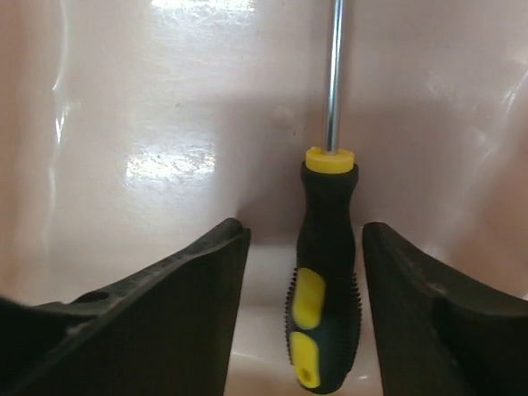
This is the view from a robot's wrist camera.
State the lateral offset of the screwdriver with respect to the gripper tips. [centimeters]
0.7 centimetres to the right.
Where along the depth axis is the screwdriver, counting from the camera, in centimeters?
Approx. 13.7 centimetres.
